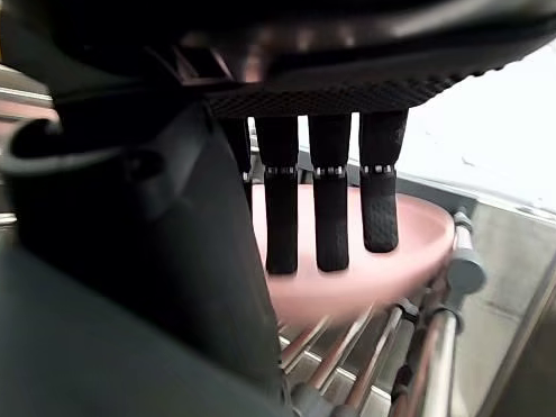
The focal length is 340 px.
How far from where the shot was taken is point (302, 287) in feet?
0.444

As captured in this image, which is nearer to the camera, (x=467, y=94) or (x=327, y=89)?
(x=327, y=89)

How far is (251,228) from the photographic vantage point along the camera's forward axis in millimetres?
69

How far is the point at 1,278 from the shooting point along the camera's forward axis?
0.051 m

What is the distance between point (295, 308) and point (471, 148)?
1.215 feet

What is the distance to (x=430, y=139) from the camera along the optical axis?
420mm

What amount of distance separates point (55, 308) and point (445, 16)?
6.7cm

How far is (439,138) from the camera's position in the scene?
1.360ft

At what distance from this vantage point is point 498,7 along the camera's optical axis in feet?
0.147

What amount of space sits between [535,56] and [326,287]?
0.408 m

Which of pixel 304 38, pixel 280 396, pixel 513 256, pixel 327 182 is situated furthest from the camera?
pixel 513 256

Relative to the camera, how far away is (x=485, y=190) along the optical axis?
15.44 inches

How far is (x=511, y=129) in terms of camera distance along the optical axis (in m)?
0.376

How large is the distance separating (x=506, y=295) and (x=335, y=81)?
26.4 centimetres

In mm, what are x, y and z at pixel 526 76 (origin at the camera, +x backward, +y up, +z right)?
(-365, 151, 285)

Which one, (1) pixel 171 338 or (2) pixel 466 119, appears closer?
(1) pixel 171 338

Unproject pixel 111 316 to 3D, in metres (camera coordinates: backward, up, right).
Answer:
(-0.072, -0.022, -0.034)
